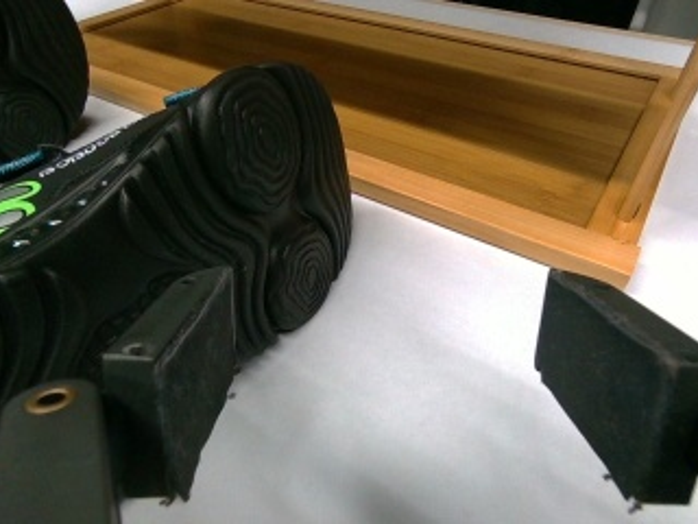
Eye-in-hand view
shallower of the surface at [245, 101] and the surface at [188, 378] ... The surface at [188, 378].
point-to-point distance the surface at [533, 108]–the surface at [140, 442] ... 29 centimetres.
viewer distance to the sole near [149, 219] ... 12 centimetres.
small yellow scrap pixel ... Small yellow scrap not visible.
